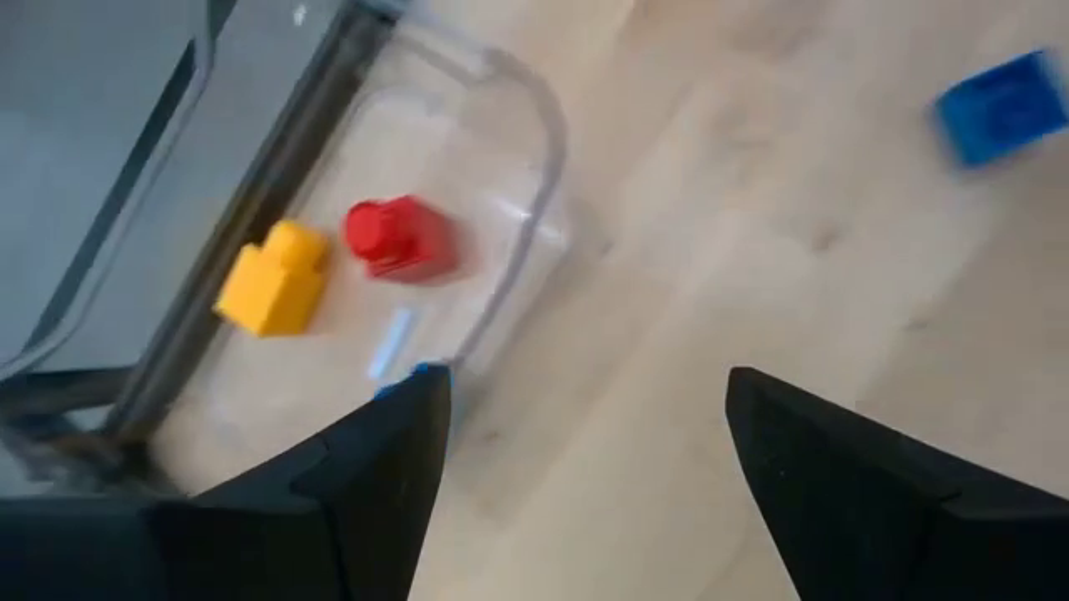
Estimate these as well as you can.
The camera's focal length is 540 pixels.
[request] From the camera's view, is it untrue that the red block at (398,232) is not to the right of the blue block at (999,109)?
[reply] no
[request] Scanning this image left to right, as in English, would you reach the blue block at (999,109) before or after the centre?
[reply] after
